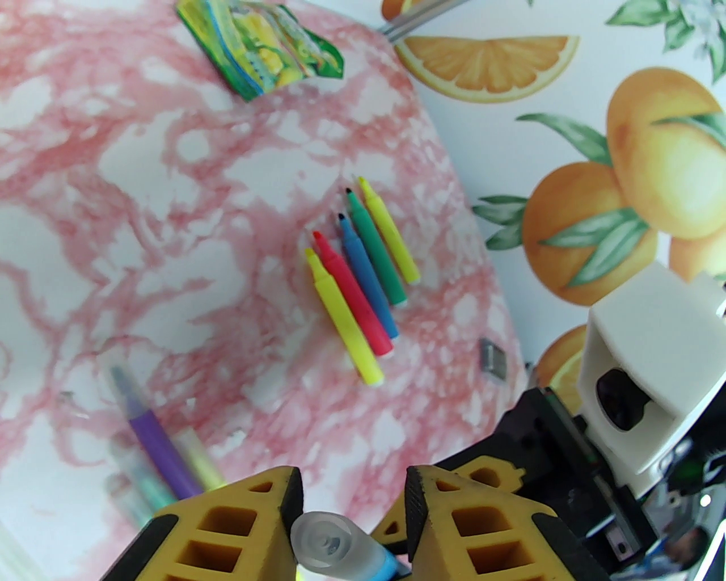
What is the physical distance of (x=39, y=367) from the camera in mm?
134

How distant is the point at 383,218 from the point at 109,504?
1.079 feet

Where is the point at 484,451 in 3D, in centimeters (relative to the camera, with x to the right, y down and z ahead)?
(5.0, 6.0, 12.9)

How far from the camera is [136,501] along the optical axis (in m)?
0.147

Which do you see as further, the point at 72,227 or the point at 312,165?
the point at 312,165

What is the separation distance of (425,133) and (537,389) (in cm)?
50.7

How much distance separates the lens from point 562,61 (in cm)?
48.7

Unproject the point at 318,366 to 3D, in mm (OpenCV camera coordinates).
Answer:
(-24, 54, 277)

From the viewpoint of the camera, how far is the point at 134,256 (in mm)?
190

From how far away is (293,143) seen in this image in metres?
0.316

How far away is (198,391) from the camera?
20.2 centimetres

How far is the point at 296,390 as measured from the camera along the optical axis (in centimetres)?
25.6

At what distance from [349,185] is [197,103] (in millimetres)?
169

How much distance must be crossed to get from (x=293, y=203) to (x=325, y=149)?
8.4cm

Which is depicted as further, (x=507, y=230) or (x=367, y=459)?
(x=507, y=230)

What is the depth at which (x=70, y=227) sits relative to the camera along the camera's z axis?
0.161 m

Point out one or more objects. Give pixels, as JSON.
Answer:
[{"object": "clear cap", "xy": [324, 539]}]

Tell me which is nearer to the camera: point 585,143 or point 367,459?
point 367,459
